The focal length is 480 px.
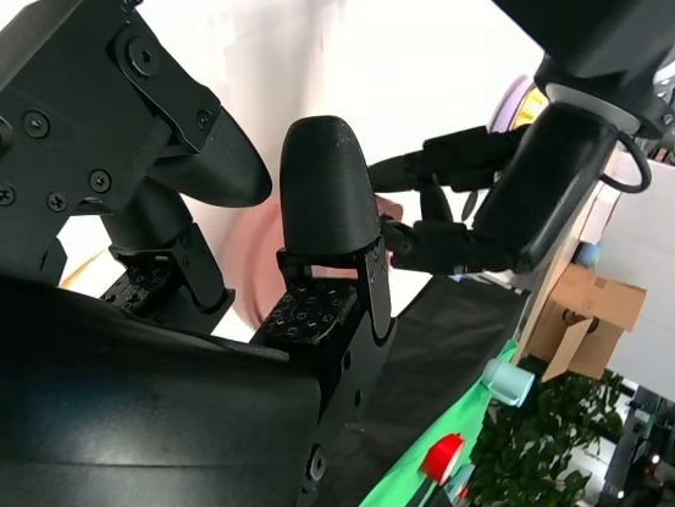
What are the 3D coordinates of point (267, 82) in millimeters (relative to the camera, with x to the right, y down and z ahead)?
(-44, -109, 308)

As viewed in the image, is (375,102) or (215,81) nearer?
(215,81)

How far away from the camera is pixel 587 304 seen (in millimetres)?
1958

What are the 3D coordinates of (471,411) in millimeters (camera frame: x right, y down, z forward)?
(283, 333, 1009)

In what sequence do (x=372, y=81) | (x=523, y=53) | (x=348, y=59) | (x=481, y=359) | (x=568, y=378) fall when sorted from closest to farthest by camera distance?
(x=348, y=59)
(x=372, y=81)
(x=523, y=53)
(x=481, y=359)
(x=568, y=378)

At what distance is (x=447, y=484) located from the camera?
1243 millimetres

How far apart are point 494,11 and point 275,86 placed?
36.9 centimetres

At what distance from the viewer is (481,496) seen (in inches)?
148.50

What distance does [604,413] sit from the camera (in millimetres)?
4104

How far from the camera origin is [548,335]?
206.8 cm

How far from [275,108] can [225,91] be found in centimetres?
4.9

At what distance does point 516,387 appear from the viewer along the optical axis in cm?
99.8

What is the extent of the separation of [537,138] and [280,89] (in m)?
0.163

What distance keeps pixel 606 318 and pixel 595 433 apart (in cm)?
277.0

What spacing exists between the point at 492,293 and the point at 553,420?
345.0cm

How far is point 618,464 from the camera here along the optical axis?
17.804 feet

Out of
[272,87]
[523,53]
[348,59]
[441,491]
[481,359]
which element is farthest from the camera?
[441,491]

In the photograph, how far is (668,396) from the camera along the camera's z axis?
2328 mm

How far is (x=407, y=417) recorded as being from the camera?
89.6 centimetres

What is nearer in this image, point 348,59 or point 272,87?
point 272,87

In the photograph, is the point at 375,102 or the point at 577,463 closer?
the point at 375,102

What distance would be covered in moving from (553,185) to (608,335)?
2.100 m

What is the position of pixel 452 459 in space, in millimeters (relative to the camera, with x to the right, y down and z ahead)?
(213, 384, 885)
